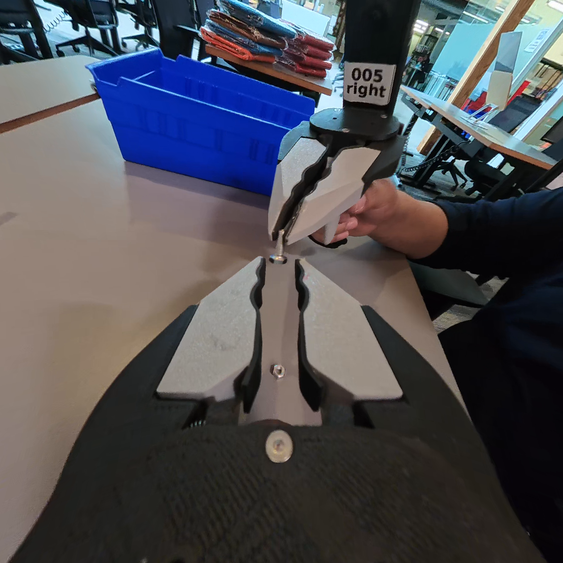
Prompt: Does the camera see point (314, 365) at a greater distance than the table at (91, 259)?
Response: no

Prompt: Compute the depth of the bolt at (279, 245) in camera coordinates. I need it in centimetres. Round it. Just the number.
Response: 14

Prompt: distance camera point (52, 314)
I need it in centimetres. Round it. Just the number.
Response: 18

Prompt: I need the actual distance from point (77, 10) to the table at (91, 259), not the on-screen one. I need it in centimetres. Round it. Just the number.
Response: 393

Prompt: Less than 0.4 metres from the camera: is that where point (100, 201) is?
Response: yes

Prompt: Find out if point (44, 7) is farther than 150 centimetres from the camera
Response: yes

